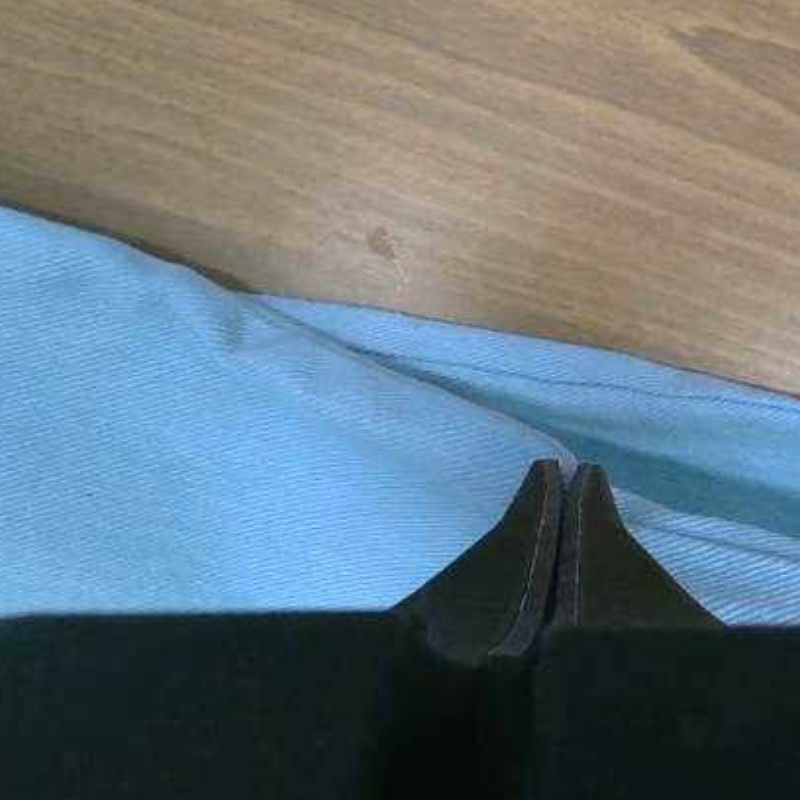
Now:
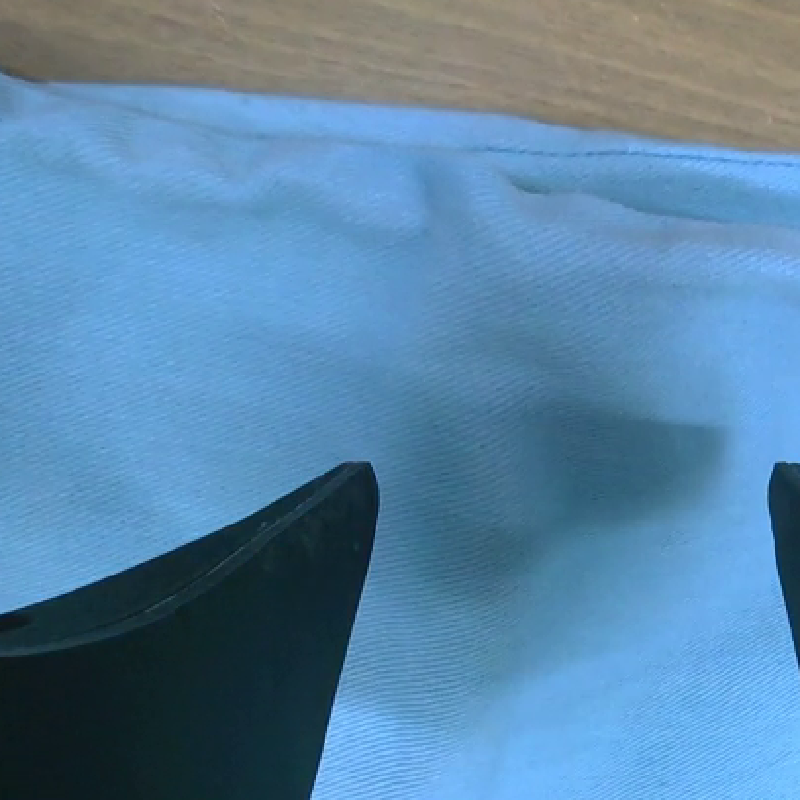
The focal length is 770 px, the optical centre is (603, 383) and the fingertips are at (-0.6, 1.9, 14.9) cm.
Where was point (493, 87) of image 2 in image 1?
[595, 310]
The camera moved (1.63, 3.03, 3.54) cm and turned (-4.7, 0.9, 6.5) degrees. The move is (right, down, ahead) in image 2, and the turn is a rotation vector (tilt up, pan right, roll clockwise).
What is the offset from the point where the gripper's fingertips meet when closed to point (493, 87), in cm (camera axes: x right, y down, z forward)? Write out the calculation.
Same point in image 1: (595, 310)
Lens distortion: small
Corrected for the turn = (595, 310) rotated by (4.7, -0.9, -6.5) degrees = (571, 248)
Shift in y = 248 - 87 = 161 px
Pixels from centre = 248 - 383 = -135 px
Depth = (focal length * move down - pixels from centre * move ahead) / shift = (770 * 3.03 - (-135) * 3.54) / 161 = (2333.1 - (-477.9)) / 161 = 2811 / 161 = 17.5 cm
Right of the camera = (x - centre x) * depth / focal length = (493 - 603) * 17.5 / 770 = -2.5 cm
Down from the camera = (y - centre y) * depth / focal length = (87 - 383) * 17.5 / 770 = -6.7 cm
Offset = (right, down, depth) - fingertips = (-2.5, -6.7, 17.5) - (-0.6, 1.9, 14.9) = (-1.9, -8.6, 2.6) cm
Between the fingers? no
